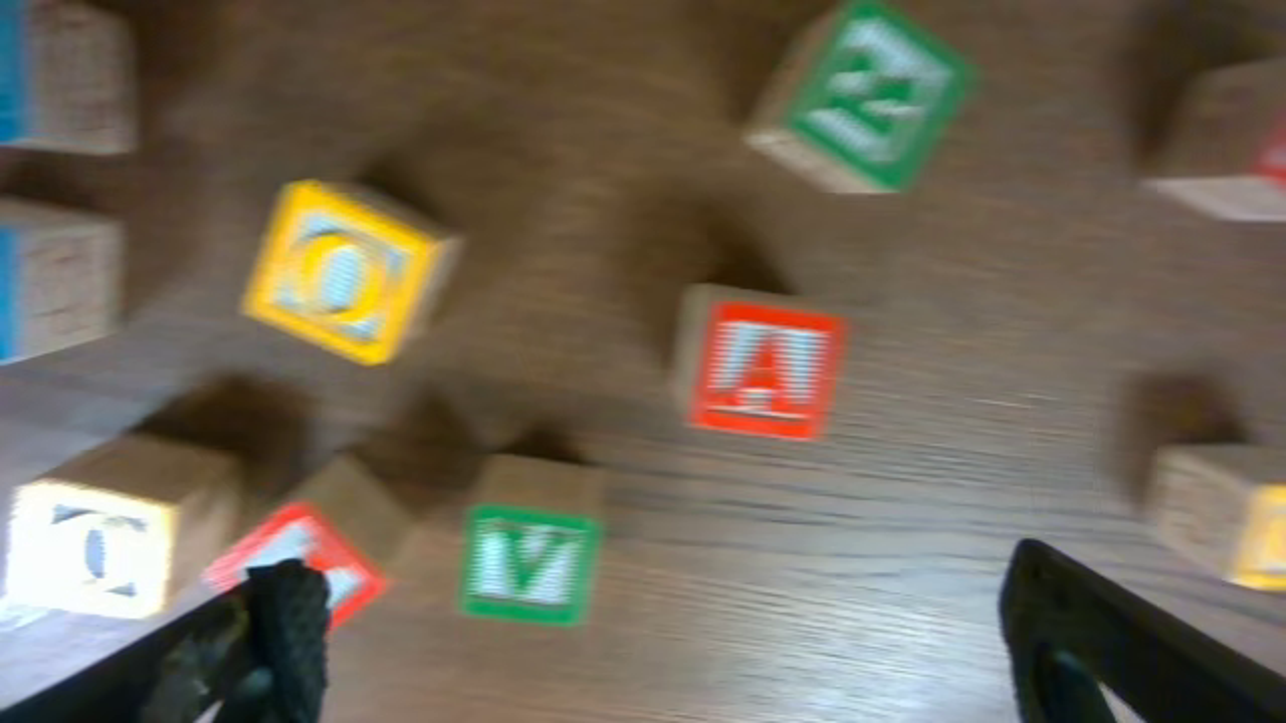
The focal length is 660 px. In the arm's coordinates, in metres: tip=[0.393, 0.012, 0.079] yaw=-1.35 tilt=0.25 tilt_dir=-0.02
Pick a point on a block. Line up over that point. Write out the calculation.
Block: pixel (123, 523)
Spot straight below the gripper: (622, 416)
Error right in the picture ≈ -0.113 m
Error up in the picture ≈ -0.015 m
Picture right, in the arm's axes = (cos(yaw), sin(yaw)) = (cos(-1.35), sin(-1.35)) = (0.219, -0.976)
Picture up, in the arm's axes = (-sin(yaw), cos(yaw)) = (0.976, 0.219)
Move = error right * picture right + error up * picture up = -0.113 * (0.219, -0.976) + (-0.015) * (0.976, 0.219) = (-0.039, 0.107) m
New position = tip + move = (0.393, 0.012) + (-0.039, 0.107) = (0.354, 0.119) m
Length of the move = sqrt((-0.039)^2 + 0.107^2) = 0.114 m
Lined up already (within 0.02 m)? 0.114 >= 0.02, so no
